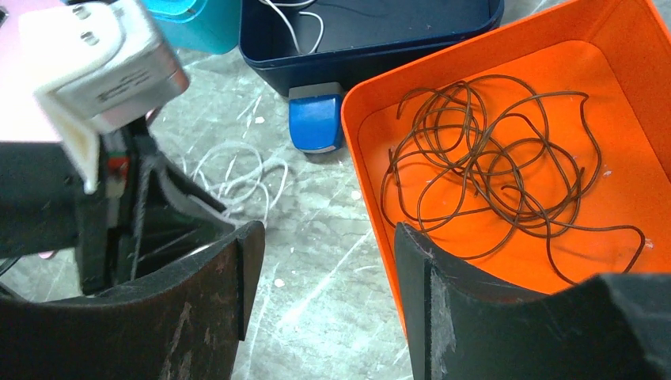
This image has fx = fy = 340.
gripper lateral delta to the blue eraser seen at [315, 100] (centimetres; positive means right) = -1.6
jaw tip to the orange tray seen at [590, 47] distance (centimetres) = 23.5
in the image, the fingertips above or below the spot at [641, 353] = above
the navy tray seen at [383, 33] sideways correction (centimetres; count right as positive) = +4.0
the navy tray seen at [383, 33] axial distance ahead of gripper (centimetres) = 20.0
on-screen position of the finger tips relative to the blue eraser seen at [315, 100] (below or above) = below
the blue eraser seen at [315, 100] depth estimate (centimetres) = 27.0
